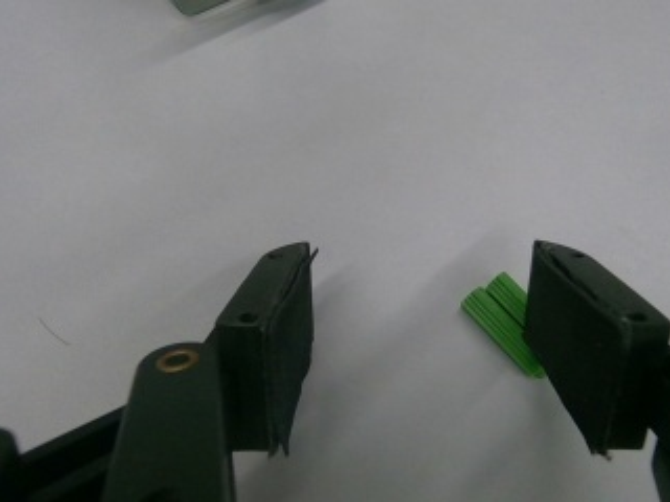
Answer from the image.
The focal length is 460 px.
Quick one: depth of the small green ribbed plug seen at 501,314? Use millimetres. 110 mm
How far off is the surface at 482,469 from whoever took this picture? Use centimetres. 9.9 cm
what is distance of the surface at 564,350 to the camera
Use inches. 3.1 in
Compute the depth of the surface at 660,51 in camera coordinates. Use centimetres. 15.2 cm
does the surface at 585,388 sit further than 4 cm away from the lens yes
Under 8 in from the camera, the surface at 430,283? yes
